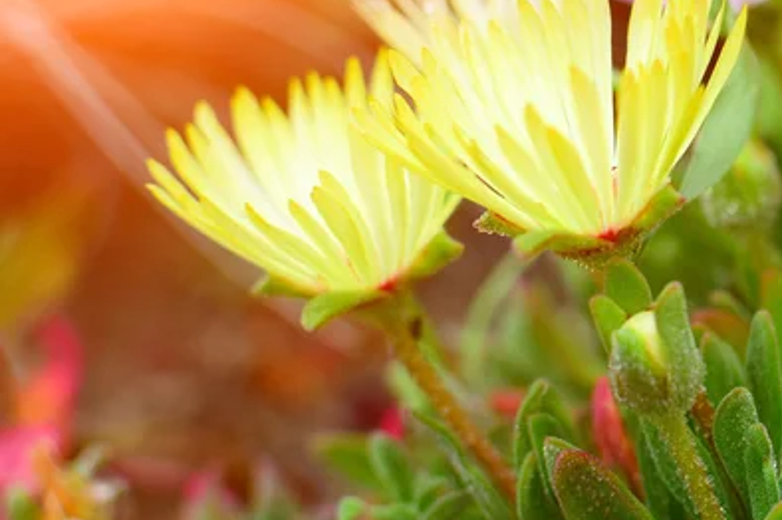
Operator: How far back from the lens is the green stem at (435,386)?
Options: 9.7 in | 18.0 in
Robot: 9.7 in
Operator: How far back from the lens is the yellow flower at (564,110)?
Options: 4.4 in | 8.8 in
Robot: 8.8 in
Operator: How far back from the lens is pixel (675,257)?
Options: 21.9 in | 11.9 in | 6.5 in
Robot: 11.9 in
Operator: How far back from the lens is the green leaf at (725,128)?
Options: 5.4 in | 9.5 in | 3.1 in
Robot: 9.5 in
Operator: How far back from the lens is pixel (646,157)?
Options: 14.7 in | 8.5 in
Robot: 8.5 in
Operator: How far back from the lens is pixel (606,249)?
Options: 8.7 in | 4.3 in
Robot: 8.7 in
